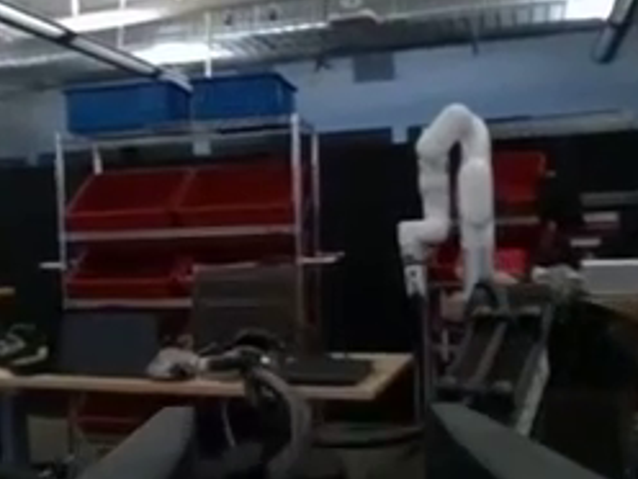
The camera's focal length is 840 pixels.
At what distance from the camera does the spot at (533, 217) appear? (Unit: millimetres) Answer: 3967 millimetres.
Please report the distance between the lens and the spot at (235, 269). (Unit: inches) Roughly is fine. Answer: 141 inches.
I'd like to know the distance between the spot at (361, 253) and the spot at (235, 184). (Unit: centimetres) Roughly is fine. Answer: 67 centimetres.
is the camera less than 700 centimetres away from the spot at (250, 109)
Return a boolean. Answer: True
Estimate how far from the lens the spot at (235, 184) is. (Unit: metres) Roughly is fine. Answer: 3.92 metres.
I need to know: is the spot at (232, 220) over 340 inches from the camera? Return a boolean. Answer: False
